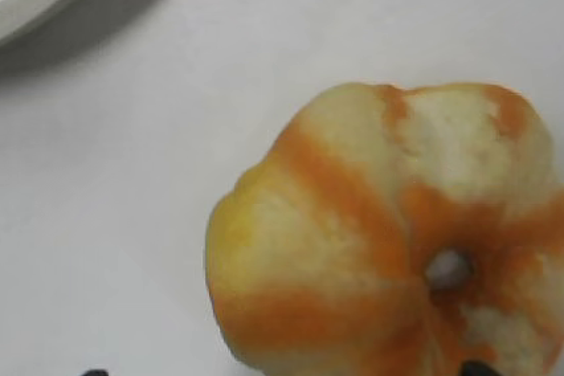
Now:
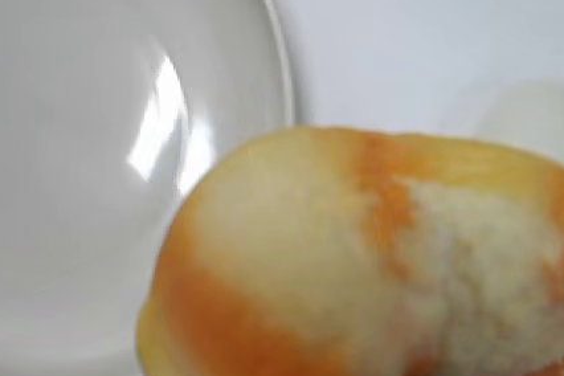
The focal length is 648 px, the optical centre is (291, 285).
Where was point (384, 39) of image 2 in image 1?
out of view
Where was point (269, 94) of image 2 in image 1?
out of view
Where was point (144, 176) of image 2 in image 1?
out of view
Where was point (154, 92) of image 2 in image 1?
out of view
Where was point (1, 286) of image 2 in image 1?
out of view
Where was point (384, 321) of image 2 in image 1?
moved
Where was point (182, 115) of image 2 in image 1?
out of view
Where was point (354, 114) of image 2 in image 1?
out of view
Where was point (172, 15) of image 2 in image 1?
out of view
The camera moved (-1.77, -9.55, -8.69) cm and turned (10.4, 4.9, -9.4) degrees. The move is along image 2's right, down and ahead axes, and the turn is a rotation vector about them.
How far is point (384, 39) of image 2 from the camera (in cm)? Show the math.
Same point in image 1: out of view, so can't triangulate
Depth ~ 25.1 cm
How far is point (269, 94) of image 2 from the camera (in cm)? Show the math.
Same point in image 1: out of view, so can't triangulate
Depth ~ 24.1 cm
